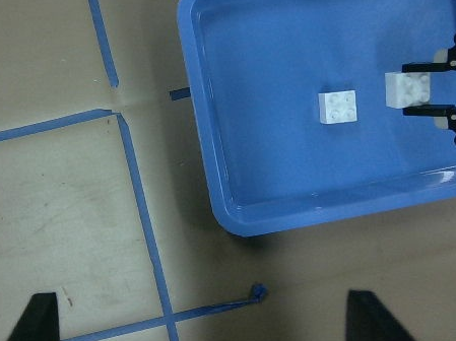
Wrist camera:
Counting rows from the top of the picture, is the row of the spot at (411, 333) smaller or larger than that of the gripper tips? Larger.
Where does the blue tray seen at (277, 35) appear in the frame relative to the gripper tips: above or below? Above.
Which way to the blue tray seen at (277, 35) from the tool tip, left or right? Right.
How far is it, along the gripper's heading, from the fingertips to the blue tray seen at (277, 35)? Approx. 35.4 cm.
